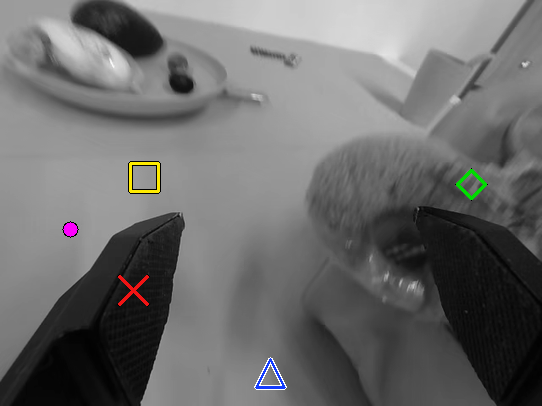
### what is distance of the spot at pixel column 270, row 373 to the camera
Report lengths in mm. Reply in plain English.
Its depth is about 168 mm.

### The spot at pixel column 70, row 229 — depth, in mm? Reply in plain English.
It's about 193 mm away.

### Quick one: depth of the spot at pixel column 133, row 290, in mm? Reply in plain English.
It's roughly 67 mm from the lens.

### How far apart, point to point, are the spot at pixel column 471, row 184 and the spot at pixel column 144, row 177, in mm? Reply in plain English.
Around 212 mm, point to point.

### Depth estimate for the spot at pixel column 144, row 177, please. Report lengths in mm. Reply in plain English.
Roughly 246 mm from the viewpoint.

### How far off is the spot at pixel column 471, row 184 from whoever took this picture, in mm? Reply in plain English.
I'd estimate 100 mm.

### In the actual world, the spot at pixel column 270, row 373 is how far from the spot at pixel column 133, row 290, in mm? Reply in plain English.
Approximately 124 mm.

